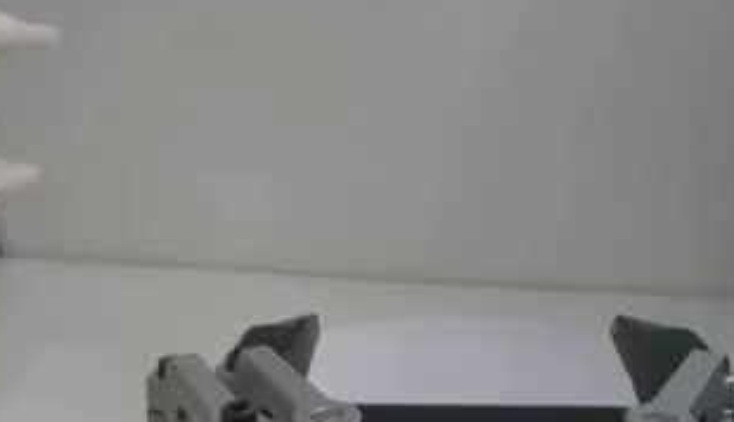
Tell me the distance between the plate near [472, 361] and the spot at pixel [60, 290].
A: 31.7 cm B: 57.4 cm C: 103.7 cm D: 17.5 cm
A
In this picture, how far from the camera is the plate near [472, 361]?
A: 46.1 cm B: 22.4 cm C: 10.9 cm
A
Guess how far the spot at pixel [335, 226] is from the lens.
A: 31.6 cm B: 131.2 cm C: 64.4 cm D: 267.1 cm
C
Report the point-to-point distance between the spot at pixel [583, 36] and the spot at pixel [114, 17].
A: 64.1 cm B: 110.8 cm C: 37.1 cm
C
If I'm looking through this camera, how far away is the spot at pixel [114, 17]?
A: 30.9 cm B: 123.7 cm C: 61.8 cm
C
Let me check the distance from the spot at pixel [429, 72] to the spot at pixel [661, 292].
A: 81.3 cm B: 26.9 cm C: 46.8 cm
B
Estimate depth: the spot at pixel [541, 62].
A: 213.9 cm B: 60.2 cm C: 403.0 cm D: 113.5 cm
B
